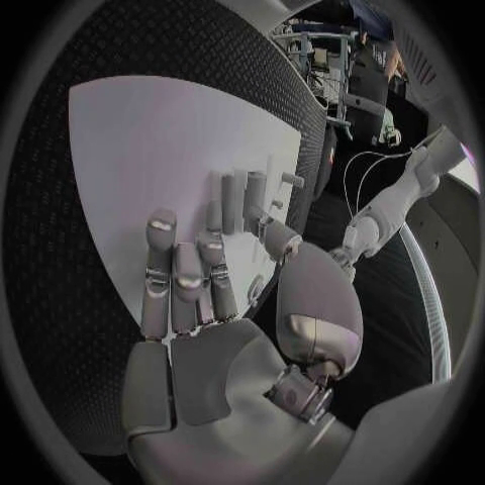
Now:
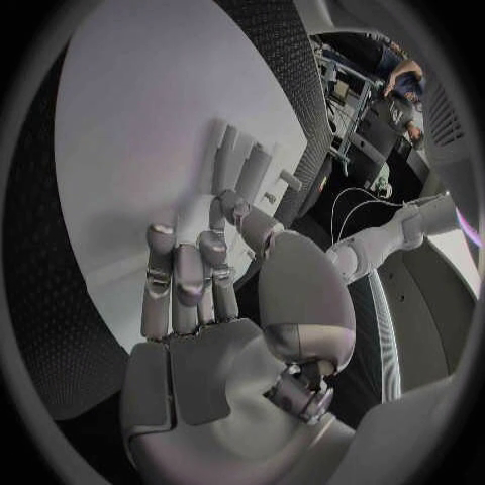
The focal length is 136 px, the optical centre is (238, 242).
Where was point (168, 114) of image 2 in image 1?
[175, 190]
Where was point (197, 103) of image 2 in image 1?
[194, 169]
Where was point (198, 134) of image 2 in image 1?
[202, 191]
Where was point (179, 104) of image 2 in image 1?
[181, 178]
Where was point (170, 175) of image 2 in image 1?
[189, 231]
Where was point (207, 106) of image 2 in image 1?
[202, 166]
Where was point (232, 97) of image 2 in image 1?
[220, 146]
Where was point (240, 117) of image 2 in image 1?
[232, 157]
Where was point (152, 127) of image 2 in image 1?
[166, 205]
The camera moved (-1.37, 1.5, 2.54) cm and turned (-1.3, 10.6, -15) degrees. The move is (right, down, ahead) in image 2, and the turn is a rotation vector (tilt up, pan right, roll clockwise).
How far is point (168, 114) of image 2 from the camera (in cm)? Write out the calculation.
In image 1: (175, 190)
Lens distortion: too large to triangulate
Depth by eye ≈ 6.7 cm
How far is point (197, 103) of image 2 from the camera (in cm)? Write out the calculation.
In image 1: (194, 169)
Lens distortion: too large to triangulate
Depth by eye ≈ 7.6 cm
